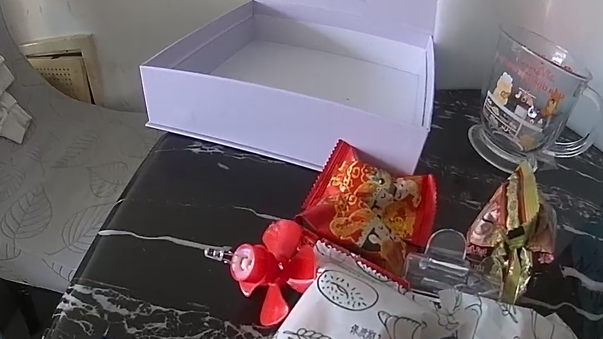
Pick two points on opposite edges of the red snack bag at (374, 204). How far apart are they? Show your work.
Actual size ≈ 8.3 cm
Edges: (318, 175), (430, 234)
Size in the image = √((430 − 318)² + (234 − 175)²) = 127 px
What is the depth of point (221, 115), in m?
0.269
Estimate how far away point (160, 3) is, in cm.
66.1
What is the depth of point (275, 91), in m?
0.237
